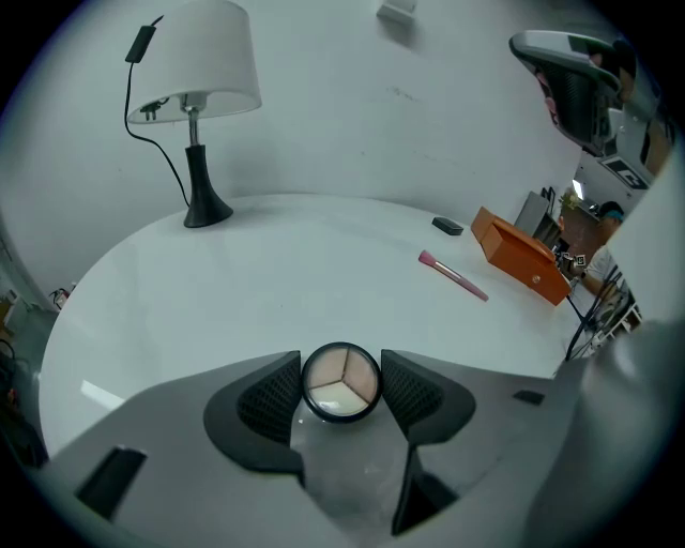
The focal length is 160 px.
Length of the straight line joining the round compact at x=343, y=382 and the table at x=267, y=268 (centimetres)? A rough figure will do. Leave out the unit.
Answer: 14
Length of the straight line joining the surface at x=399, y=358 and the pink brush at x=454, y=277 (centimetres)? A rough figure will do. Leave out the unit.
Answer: 18
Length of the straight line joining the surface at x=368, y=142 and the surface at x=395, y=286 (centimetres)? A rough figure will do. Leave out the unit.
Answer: 40
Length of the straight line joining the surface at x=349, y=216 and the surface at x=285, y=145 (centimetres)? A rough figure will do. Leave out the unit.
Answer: 25
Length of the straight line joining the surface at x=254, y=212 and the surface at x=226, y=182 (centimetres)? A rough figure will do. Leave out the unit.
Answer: 18
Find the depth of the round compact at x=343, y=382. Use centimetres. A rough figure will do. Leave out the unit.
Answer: 8
